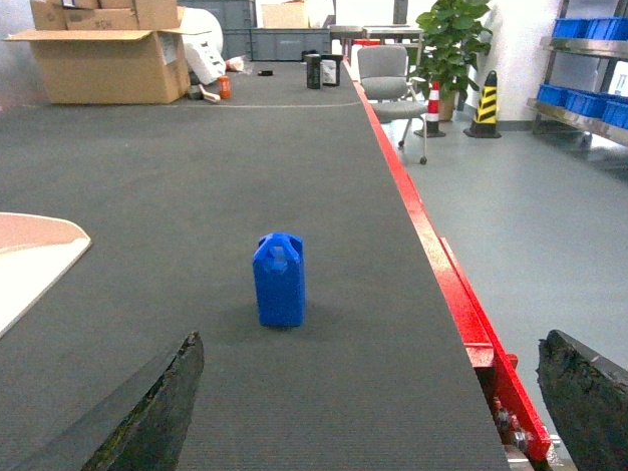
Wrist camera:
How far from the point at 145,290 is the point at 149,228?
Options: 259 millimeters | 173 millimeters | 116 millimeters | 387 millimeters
173 millimeters
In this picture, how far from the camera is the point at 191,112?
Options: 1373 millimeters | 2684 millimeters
1373 millimeters
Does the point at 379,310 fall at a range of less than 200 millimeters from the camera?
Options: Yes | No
No
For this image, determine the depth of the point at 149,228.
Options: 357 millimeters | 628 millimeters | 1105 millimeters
628 millimeters
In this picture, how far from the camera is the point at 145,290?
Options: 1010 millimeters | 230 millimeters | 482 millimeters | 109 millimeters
482 millimeters
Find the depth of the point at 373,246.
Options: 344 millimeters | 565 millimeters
565 millimeters
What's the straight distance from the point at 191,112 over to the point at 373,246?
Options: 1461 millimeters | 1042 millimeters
1042 millimeters
